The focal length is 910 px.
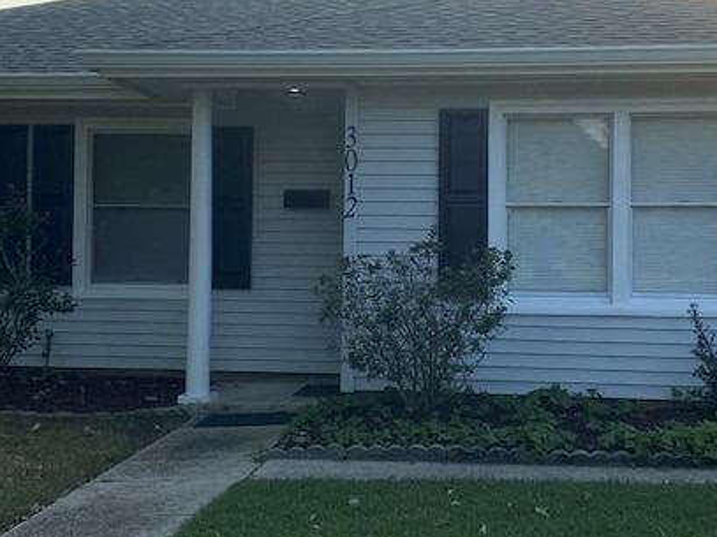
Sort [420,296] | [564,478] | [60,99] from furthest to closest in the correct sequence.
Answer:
1. [60,99]
2. [420,296]
3. [564,478]

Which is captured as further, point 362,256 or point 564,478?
point 362,256

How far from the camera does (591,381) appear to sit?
7.48 meters

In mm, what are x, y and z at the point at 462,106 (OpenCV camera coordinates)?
(857, -1335, 7459)

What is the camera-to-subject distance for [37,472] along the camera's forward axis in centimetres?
605

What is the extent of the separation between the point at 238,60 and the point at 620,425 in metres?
3.96

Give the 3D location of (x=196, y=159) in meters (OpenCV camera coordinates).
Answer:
(-1.38, -0.93, 7.75)

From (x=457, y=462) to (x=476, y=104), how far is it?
296 cm

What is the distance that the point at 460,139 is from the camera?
24.5 feet

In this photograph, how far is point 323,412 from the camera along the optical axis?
696 centimetres

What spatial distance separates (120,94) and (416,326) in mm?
3896

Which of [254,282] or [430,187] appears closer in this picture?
[430,187]

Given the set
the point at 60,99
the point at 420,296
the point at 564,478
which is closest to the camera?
the point at 564,478

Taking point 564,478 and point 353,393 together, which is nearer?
point 564,478

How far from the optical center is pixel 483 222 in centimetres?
743

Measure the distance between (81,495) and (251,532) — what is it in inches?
55.7

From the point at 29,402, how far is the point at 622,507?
539cm

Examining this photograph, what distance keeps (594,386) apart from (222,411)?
3076 mm

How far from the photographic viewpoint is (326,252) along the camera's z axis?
896 centimetres

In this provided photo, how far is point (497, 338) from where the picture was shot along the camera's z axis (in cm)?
752

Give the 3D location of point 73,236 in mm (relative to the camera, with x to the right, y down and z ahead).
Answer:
(-2821, -317, 9057)

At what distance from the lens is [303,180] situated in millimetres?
8935

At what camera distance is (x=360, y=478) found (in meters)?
5.68
